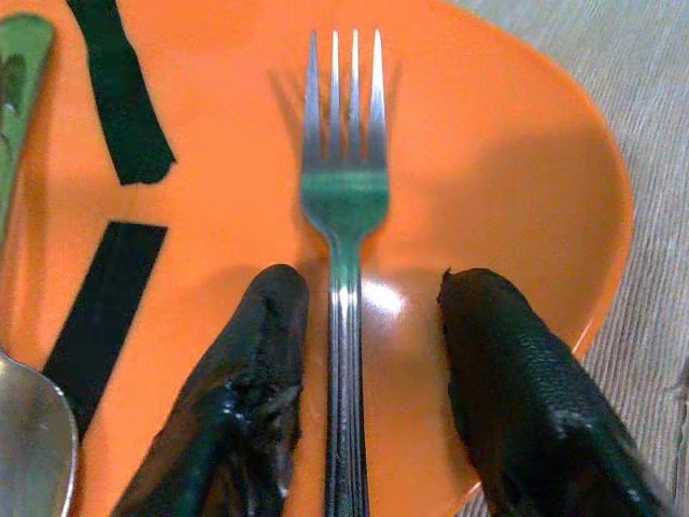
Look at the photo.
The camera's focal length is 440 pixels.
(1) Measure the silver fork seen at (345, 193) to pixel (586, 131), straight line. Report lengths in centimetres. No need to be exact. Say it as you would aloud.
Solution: Seven centimetres.
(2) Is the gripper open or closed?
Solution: Open
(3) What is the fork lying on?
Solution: The fork is lying on an orange, plate-like surface.
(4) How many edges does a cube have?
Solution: Twelve edges
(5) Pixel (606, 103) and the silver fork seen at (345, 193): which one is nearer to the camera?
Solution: The silver fork seen at (345, 193).
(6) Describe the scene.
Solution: Two dark gripper fingers reach in from the bottom of the view, on either side of a metal fork lying on an orange, plate-like surface. Part of a spoon is visible at the left edge, near two black strips. A grey, textured surface shows on the right.
